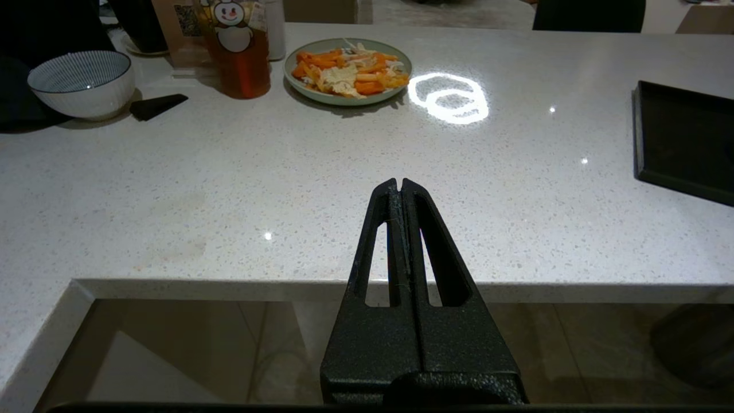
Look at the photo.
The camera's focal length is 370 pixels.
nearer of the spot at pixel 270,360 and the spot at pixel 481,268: spot at pixel 481,268
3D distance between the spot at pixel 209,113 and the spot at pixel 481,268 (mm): 414
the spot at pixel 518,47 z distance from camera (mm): 712
